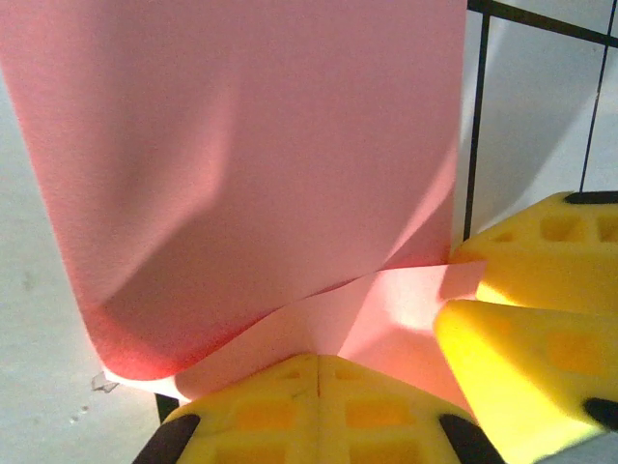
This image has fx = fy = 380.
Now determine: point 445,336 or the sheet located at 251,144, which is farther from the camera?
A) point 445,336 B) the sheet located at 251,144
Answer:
A
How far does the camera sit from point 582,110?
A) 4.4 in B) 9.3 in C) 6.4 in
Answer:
C
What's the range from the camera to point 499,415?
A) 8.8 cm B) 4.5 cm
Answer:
A
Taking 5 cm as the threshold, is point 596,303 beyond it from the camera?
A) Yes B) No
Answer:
A
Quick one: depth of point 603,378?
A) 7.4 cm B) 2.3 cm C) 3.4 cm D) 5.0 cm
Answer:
A
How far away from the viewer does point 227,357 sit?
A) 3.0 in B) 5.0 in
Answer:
A
